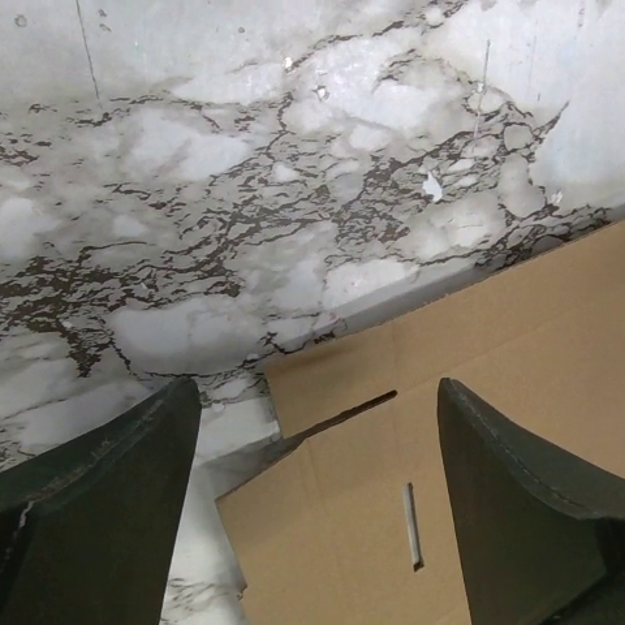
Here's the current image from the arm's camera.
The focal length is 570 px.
Please estimate how far the cardboard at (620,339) lies ahead of the gripper tips along its pointing axis. Reply in plain English.
About 6.5 cm along the axis.
Lateral shift needed to align the end effector with the cardboard? Reply in plain English.
Estimate: 12.5 cm to the right.
